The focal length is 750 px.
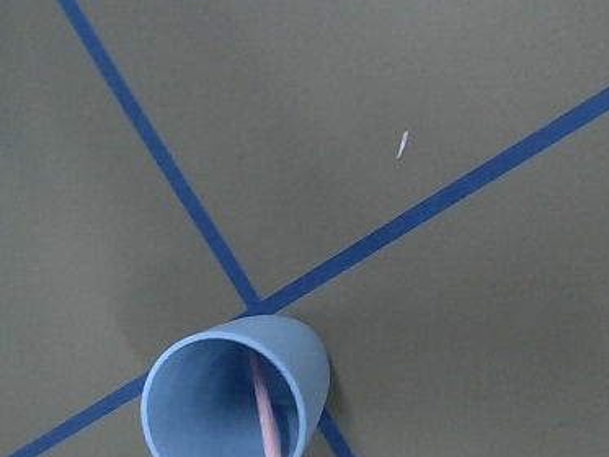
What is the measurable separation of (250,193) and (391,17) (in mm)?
123

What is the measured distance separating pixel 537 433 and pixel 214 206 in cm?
21.8

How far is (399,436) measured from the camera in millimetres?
425

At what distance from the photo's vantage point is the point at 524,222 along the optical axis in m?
0.40

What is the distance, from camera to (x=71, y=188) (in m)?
0.47

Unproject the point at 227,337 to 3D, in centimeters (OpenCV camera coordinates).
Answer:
(-3.4, 4.9, 33.6)

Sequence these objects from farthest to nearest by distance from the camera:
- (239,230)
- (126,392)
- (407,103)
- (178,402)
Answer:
(126,392) → (239,230) → (407,103) → (178,402)

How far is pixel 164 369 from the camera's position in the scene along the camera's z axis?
13.90 inches

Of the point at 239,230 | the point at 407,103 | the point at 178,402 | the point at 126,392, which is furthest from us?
the point at 126,392

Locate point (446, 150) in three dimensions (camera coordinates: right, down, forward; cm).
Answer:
(7.5, -4.1, 40.5)

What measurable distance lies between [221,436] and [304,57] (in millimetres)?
212

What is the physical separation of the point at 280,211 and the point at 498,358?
0.14 m

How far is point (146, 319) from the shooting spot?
0.46 m

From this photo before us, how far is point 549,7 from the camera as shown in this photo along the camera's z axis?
1.265ft

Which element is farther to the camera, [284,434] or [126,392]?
[126,392]

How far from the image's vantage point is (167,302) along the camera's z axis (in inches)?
17.96

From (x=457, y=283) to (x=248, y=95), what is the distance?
0.16 metres

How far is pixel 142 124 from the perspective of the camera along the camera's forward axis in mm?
450

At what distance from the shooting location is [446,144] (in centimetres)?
40.5

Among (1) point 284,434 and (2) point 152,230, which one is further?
(2) point 152,230

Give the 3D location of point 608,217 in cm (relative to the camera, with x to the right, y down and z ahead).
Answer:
(15.2, -0.5, 38.7)

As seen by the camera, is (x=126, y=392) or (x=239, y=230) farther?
(x=126, y=392)

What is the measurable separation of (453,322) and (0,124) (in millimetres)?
304
